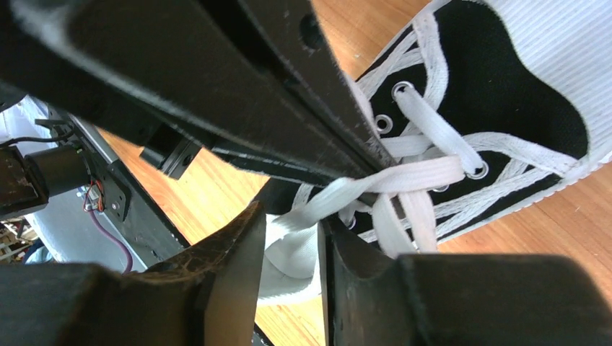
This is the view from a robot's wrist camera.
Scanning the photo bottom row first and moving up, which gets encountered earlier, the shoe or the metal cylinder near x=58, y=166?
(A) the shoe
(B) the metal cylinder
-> B
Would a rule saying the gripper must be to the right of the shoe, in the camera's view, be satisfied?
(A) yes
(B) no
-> B
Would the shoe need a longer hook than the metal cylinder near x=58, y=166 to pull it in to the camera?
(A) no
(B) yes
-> A
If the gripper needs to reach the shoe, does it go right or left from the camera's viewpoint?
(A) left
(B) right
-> B
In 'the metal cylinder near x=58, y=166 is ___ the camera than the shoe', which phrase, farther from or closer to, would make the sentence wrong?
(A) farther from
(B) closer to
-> B
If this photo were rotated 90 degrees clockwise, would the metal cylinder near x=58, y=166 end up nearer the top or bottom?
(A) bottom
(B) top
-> B
